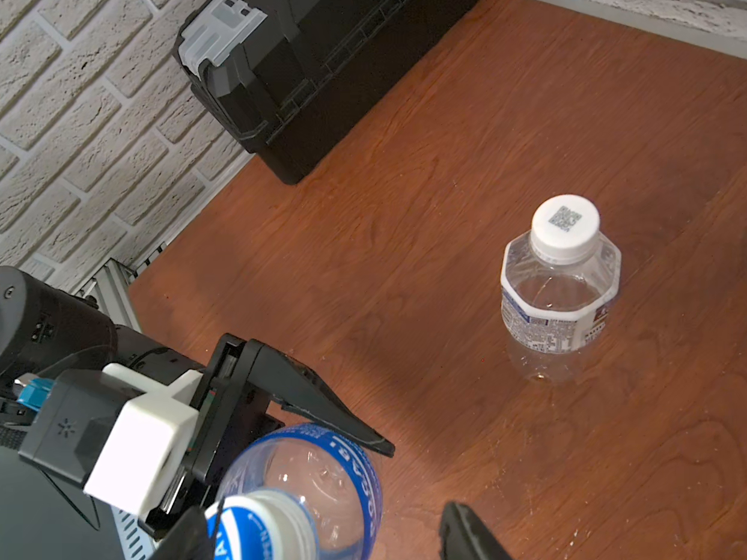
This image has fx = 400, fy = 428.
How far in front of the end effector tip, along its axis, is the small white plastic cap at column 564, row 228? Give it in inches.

5.3

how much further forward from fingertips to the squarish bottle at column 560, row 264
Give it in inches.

5.4

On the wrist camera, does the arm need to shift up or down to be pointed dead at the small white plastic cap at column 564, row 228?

up

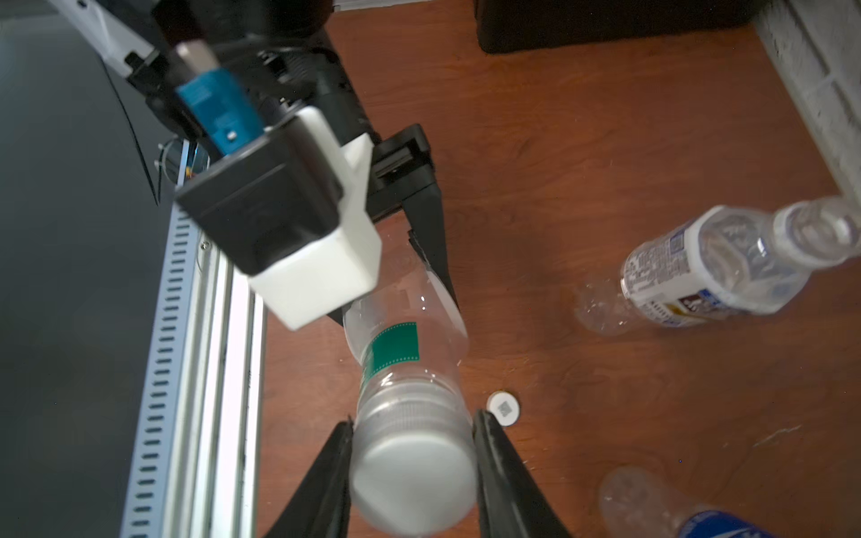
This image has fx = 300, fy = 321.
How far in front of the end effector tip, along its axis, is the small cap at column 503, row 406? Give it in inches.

6.0

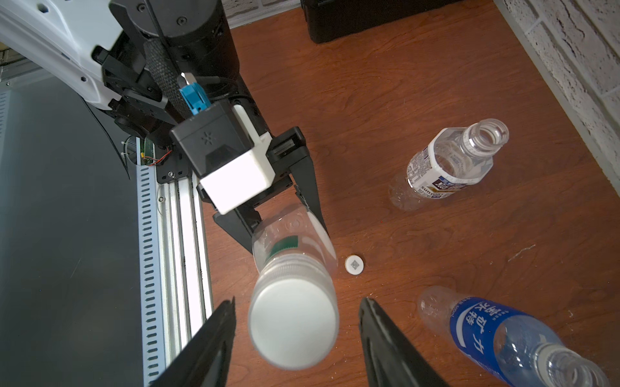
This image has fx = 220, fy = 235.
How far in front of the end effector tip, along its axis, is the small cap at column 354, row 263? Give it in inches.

8.5

